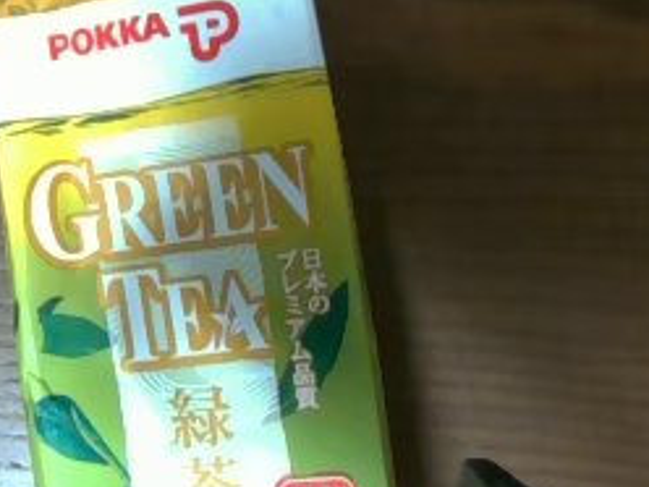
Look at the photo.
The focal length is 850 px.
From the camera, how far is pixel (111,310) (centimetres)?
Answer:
12.8 centimetres
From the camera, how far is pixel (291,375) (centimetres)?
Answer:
13.0 centimetres
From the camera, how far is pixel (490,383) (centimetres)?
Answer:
17.2 centimetres
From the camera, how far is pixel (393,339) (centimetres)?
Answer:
17.1 centimetres
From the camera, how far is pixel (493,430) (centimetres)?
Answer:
17.2 centimetres
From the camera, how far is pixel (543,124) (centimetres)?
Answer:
17.1 centimetres
